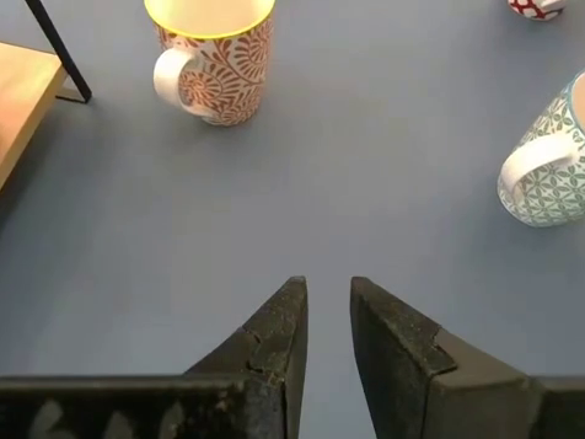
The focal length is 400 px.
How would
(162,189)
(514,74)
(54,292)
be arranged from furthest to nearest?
(514,74)
(162,189)
(54,292)

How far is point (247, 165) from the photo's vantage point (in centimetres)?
33.6

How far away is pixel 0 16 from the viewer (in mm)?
385

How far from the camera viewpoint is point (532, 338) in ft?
0.963

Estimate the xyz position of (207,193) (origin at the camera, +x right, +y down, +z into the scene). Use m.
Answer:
(-0.069, -0.021, 0.323)

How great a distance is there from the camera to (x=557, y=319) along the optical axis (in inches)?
11.84

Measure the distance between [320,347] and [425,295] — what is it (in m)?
0.090

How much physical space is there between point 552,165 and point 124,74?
0.357 meters

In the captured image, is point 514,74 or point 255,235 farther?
point 514,74

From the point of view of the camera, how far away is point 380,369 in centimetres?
7.9

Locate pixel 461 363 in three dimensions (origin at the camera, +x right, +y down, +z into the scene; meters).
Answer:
(0.026, 0.022, 0.061)

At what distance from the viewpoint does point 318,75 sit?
380 mm

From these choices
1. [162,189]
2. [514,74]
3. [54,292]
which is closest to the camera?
[54,292]

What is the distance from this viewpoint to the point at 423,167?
34.7 cm

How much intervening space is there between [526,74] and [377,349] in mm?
424

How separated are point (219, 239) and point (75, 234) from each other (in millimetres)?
109

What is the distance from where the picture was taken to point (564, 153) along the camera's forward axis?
0.246m

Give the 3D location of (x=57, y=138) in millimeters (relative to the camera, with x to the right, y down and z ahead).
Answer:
(-199, -68, 335)

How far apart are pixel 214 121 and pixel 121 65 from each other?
116mm

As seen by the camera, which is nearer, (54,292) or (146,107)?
(54,292)

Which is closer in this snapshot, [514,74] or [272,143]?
[272,143]

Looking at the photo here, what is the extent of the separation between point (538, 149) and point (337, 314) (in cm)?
17.2

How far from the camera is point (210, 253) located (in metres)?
0.304
